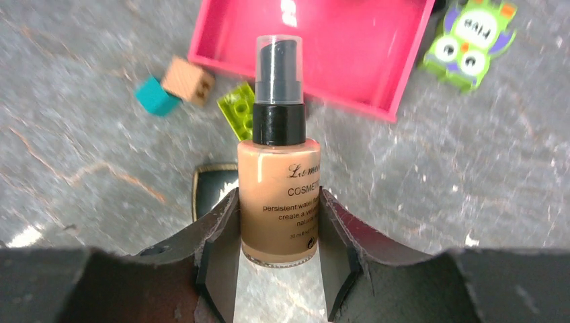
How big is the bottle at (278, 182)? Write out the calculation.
Real size ≈ 9.5 cm
Edge pixels: (278, 35), (278, 267)
Size in pixels = 267 − 35 = 232 px
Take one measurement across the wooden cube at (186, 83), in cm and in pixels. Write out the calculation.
Real size ≈ 3.1 cm
Edge pixels: (180, 97), (196, 65)
Size in pixels = √((196 − 180)² + (97 − 65)²) = 36 px
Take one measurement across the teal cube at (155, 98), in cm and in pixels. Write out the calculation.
Real size ≈ 2.4 cm
Edge pixels: (145, 109), (164, 90)
Size in pixels = √((164 − 145)² + (109 − 90)²) = 27 px
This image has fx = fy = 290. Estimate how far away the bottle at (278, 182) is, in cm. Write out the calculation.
Depth = focal length × real size ÷ size in pixels = 290 × 9.5 ÷ 232 = 11.9 cm
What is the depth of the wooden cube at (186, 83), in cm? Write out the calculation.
Depth = focal length × real size ÷ size in pixels = 290 × 3.1 ÷ 36 = 25.0 cm
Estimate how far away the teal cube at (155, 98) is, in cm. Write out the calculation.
Depth = focal length × real size ÷ size in pixels = 290 × 2.4 ÷ 27 = 25.8 cm
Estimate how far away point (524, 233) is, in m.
0.238
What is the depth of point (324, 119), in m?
0.261
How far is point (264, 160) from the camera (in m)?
0.114
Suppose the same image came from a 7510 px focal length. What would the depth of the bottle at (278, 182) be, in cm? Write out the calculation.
Depth = focal length × real size ÷ size in pixels = 7510 × 9.5 ÷ 232 = 307.5 cm
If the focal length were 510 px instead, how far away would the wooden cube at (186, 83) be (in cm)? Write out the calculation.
Depth = focal length × real size ÷ size in pixels = 510 × 3.1 ÷ 36 = 43.9 cm
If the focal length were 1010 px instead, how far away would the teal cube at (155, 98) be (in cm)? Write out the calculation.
Depth = focal length × real size ÷ size in pixels = 1010 × 2.4 ÷ 27 = 89.8 cm
